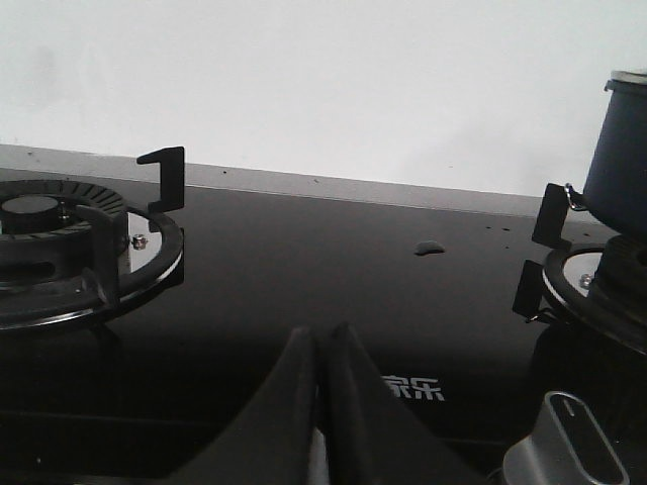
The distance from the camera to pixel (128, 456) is 7.6 in.
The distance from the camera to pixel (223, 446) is 2.7 in.
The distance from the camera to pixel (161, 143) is 22.1 in.
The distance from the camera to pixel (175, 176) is 15.2 in.
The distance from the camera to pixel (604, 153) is 12.6 in.
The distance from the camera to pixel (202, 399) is 8.9 in.
